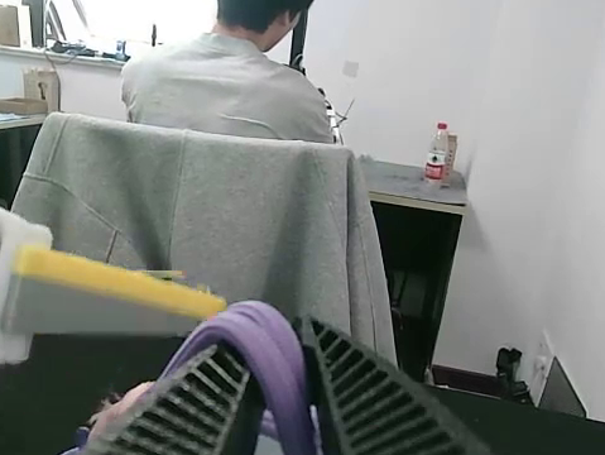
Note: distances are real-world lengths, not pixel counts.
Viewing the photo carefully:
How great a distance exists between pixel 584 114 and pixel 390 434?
178.2 centimetres

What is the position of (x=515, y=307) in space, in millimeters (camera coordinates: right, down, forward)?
(690, 259, 1831)

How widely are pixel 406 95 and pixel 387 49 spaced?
17.3cm

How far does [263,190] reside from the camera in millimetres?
853

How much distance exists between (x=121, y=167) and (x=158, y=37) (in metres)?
1.59

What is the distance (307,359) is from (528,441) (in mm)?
531

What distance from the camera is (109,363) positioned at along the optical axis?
64.0 cm

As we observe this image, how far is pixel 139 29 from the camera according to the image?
227.5 centimetres

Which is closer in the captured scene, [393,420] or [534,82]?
[393,420]

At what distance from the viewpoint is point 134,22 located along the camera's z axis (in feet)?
7.45

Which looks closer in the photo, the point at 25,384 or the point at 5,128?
the point at 25,384

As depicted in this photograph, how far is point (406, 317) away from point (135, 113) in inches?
55.14

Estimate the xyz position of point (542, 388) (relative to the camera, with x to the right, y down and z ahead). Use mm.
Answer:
(651, 437, 1539)

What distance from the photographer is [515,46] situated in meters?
1.73

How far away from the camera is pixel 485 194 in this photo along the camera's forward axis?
1.82m

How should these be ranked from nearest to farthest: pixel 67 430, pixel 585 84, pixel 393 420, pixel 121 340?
pixel 393 420 < pixel 67 430 < pixel 121 340 < pixel 585 84

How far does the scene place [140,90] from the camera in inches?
41.43

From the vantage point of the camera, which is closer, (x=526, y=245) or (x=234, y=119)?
(x=234, y=119)

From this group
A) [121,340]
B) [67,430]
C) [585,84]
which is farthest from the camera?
[585,84]

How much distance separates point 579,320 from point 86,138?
1183mm

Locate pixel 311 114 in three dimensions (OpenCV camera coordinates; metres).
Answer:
(0.017, -0.220, 1.106)

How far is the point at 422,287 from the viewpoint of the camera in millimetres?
2083

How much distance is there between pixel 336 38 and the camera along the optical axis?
2062 millimetres
